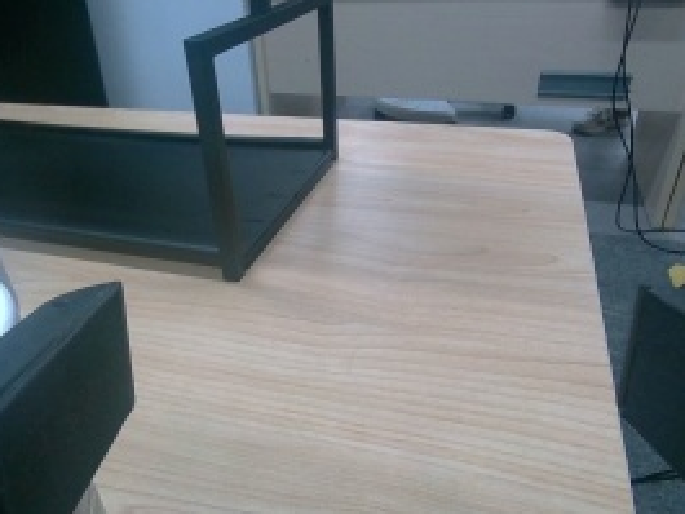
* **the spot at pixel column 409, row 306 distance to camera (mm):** 335
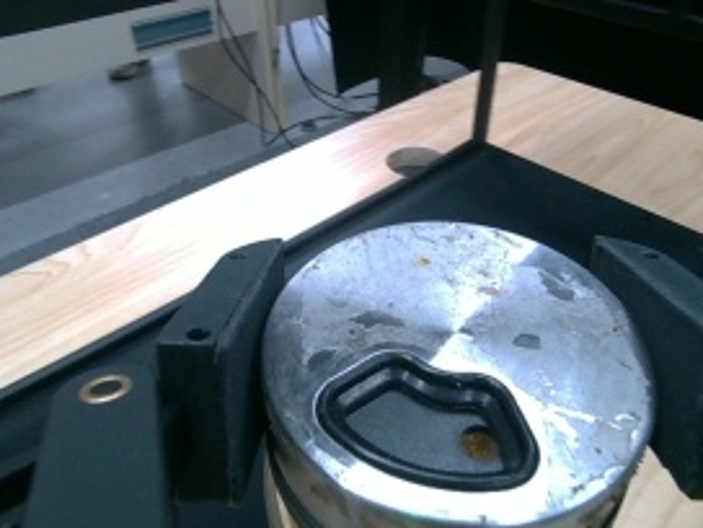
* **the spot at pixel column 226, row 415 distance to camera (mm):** 70
